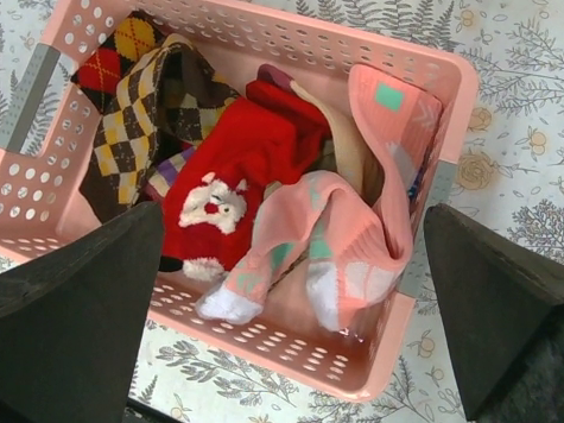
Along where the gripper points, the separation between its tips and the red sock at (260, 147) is one hundred forty-four millimetres.
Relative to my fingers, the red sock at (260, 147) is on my left.
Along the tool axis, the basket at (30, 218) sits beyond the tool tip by one hundred thirty millimetres.
